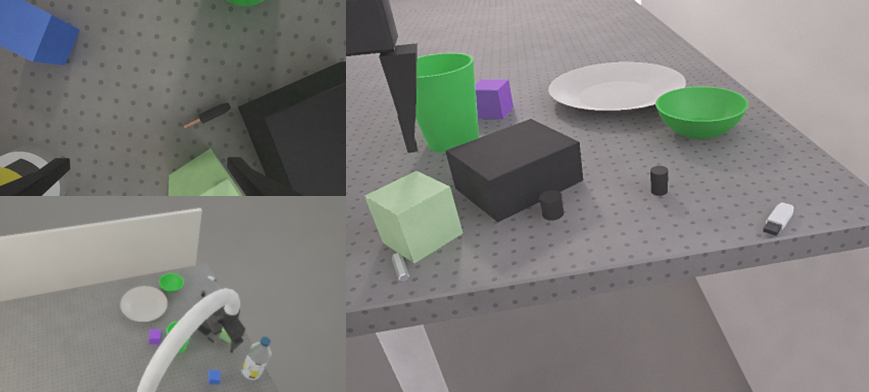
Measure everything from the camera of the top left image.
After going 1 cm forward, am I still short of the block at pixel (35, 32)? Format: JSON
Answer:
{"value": true}
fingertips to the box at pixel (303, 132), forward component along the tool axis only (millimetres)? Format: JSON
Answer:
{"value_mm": 15}
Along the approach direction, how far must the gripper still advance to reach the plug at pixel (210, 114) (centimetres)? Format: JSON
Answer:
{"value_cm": 5.4}
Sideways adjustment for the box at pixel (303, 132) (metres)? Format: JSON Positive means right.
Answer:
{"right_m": 0.109}
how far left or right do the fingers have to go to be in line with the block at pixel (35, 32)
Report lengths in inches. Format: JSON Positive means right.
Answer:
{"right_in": -3.3}
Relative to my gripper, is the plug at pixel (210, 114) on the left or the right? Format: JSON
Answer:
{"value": "right"}
